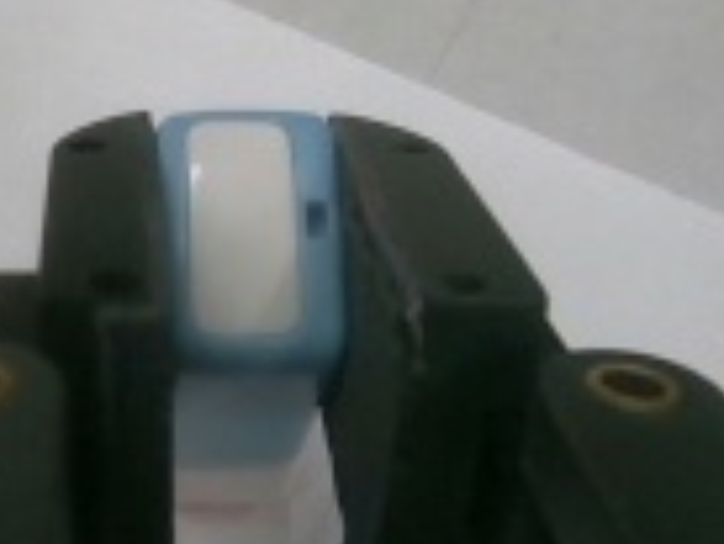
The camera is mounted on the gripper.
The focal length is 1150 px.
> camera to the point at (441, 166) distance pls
About 10.7 centimetres from the camera.
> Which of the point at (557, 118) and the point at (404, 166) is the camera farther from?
Probably the point at (557, 118).
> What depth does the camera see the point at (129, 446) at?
8.4 centimetres.
